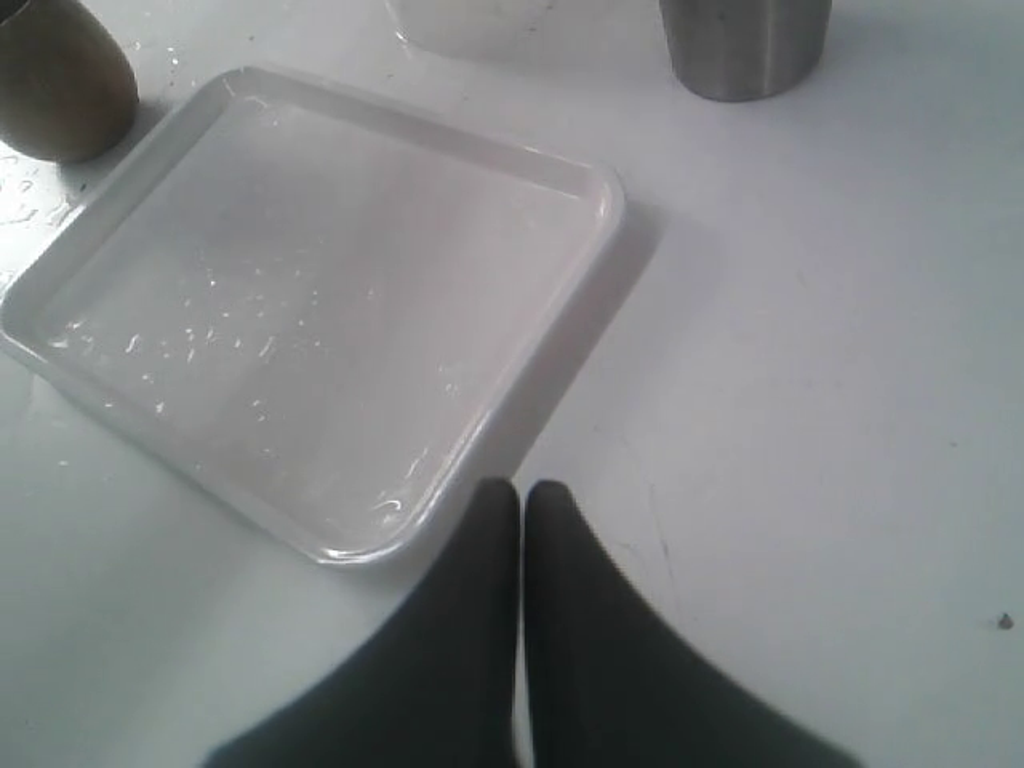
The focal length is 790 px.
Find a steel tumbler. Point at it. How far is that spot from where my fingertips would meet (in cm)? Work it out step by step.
Where the fingertips would meet: pixel (520, 571), depth ≈ 12.0 cm
Steel tumbler: pixel (744, 40), depth ≈ 29.6 cm
Ahead = object depth − fingertip depth = 29.6 − 12.0 = 17.6 cm
Right of the fingertips ≈ 8.6 cm
Down from the fingertips ≈ -14.9 cm
Straight-line distance = √(ahead² + right² + down²) = √(17.6² + 8.6² + (-14.9)²) = 24.6 cm
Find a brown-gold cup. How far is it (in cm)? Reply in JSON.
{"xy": [56, 72], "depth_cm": 37.2}
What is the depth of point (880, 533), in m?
0.23
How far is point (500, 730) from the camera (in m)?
0.06
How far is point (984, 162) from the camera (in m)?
0.28
